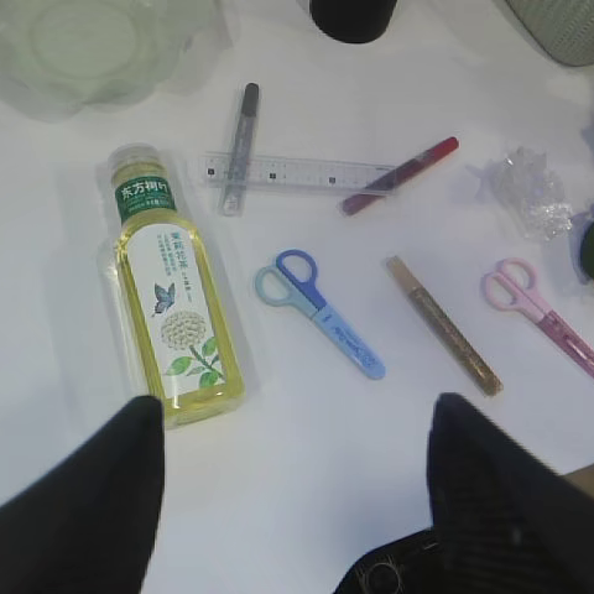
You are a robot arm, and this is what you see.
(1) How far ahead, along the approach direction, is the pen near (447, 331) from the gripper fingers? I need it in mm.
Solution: Roughly 322 mm.
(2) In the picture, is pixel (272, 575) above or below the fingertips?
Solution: Below.
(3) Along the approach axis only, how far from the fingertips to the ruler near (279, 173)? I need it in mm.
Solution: Roughly 404 mm.
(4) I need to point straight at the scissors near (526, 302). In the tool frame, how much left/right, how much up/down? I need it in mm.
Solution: Right by 190 mm / down by 125 mm.
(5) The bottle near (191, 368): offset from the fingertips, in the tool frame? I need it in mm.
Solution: Left by 62 mm / down by 115 mm / forward by 230 mm.
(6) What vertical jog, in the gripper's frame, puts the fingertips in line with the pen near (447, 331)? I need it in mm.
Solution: Down by 134 mm.
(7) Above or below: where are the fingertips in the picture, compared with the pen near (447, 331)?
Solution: Below.
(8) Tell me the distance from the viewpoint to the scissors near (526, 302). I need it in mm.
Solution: Roughly 495 mm.
